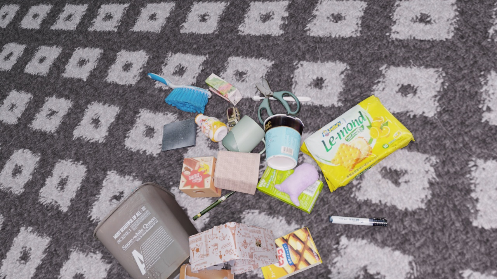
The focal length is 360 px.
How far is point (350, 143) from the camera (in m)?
0.863
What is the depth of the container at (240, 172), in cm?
93.8
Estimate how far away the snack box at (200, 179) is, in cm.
99.6
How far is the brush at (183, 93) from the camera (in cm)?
120.4
